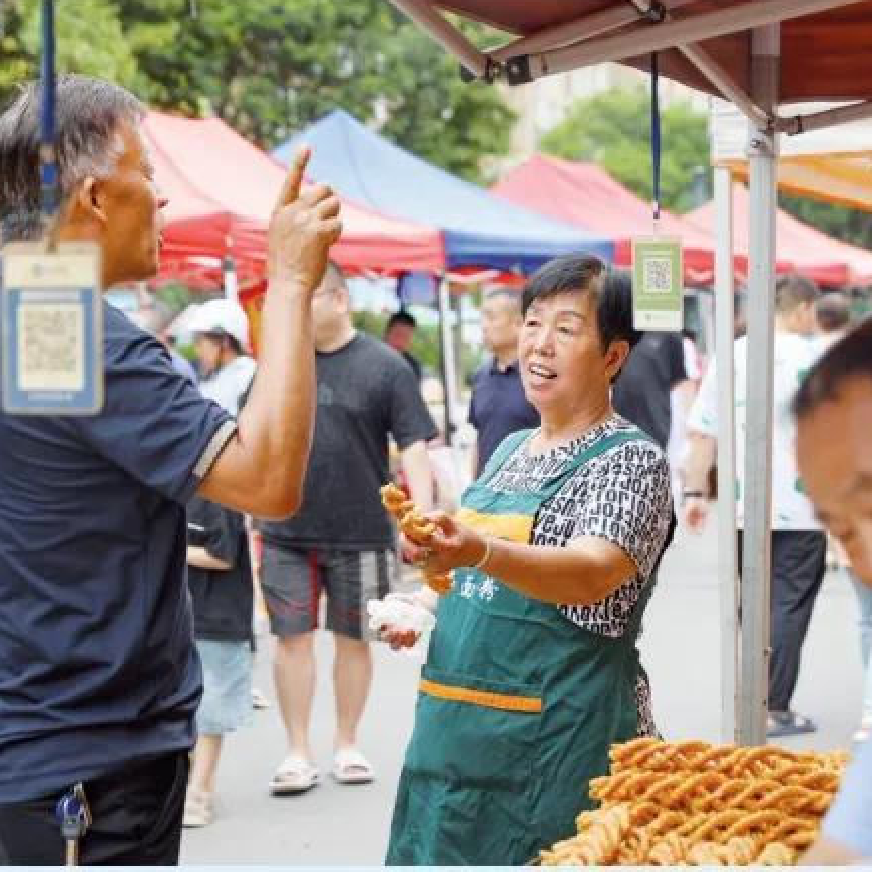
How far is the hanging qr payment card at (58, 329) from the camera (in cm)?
183.2
